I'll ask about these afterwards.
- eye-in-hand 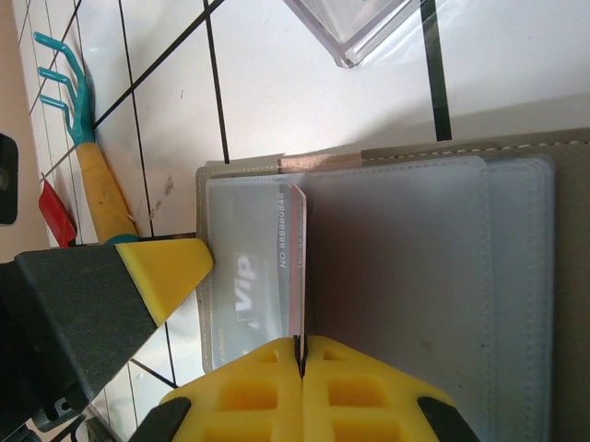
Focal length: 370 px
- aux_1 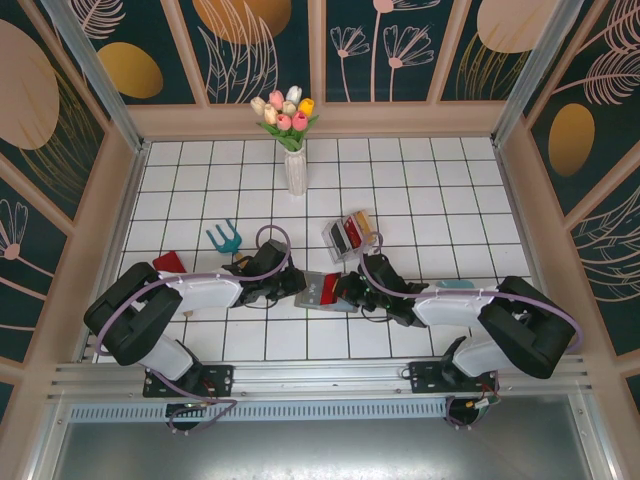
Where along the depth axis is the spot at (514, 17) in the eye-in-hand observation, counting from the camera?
7.7 centimeters.

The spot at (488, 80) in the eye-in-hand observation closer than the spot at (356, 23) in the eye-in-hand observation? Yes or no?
Yes.

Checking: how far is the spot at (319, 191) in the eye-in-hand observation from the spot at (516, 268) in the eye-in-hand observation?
6.2 centimeters.

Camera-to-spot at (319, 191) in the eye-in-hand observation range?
12.1 centimeters.

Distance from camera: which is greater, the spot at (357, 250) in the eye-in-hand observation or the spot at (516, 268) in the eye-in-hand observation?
The spot at (357, 250) in the eye-in-hand observation.

